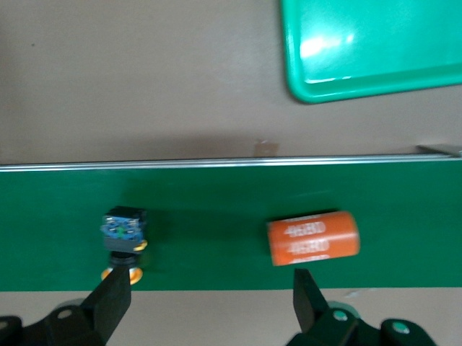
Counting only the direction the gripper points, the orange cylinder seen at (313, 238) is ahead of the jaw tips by 0.106 metres.
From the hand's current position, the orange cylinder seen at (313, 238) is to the right.
